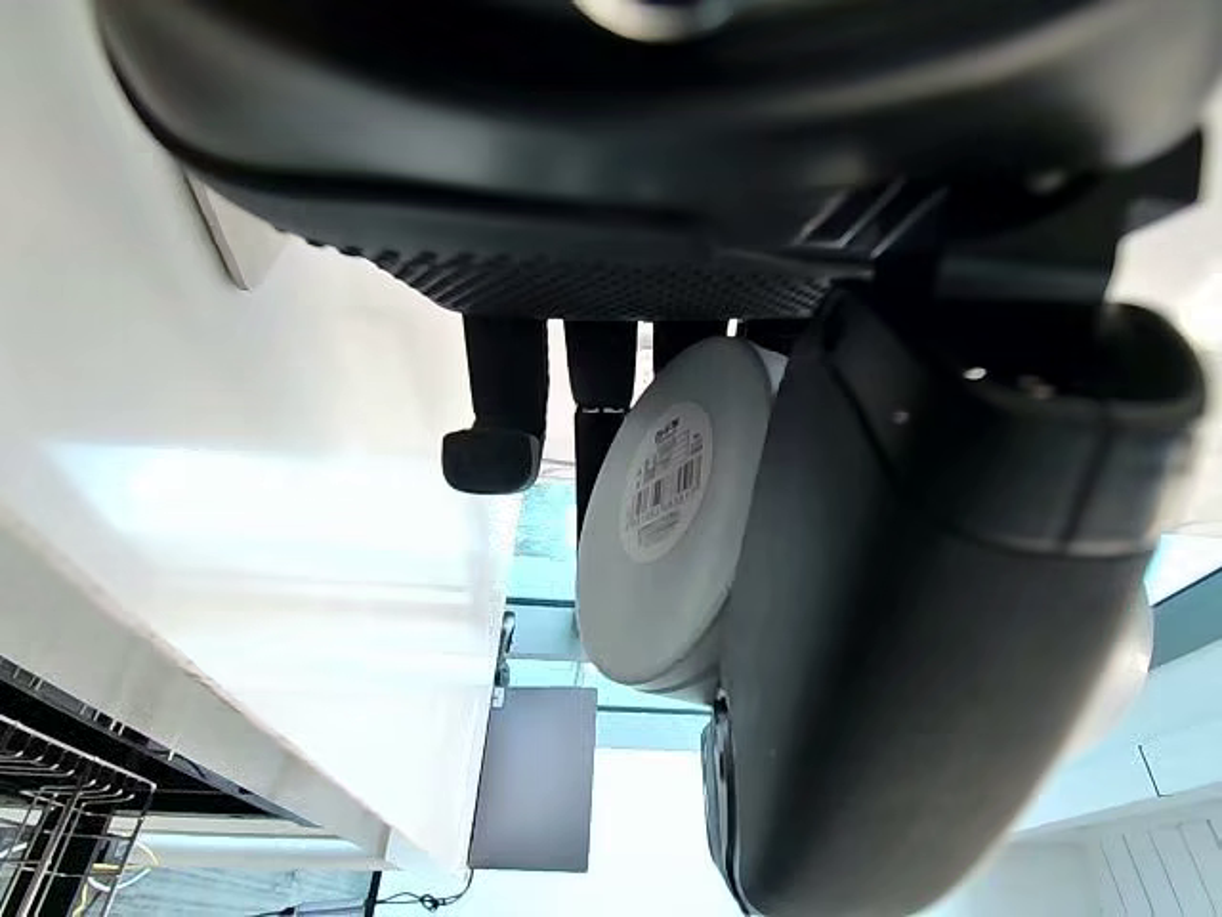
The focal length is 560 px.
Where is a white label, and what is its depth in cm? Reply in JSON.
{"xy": [673, 488], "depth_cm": 9.3}
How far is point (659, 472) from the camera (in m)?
0.098
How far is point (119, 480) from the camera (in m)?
0.105
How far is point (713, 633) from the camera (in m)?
0.077
